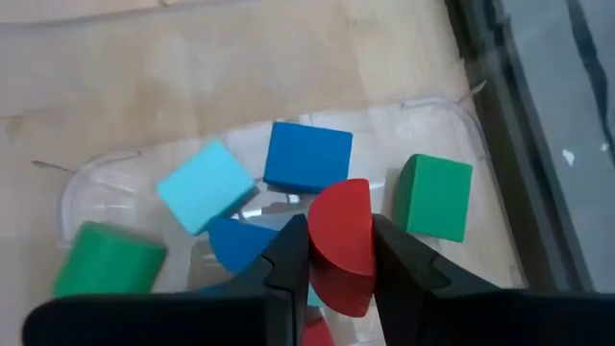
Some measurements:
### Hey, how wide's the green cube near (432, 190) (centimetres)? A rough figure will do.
approximately 3 cm

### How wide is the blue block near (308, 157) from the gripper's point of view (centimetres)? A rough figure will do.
approximately 4 cm

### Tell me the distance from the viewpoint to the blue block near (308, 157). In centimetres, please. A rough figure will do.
approximately 14 cm

